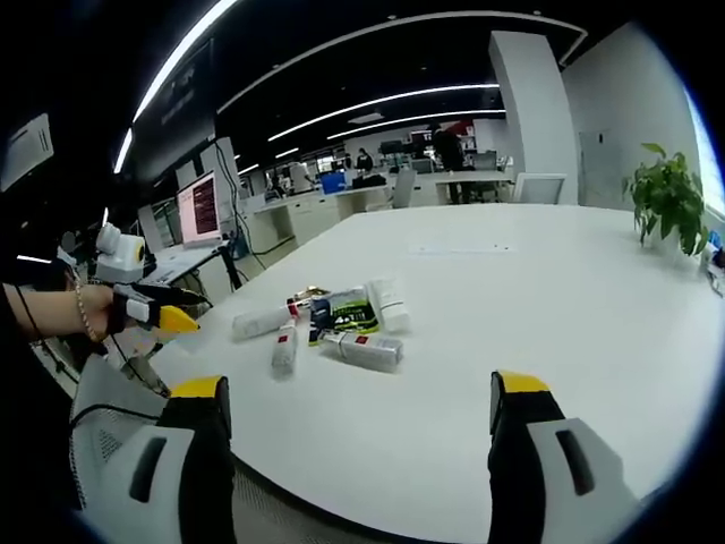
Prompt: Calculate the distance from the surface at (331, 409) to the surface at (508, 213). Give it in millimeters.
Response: 927 millimeters

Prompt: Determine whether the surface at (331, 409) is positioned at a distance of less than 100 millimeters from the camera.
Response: No

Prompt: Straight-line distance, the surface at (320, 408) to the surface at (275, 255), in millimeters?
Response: 3517 millimeters

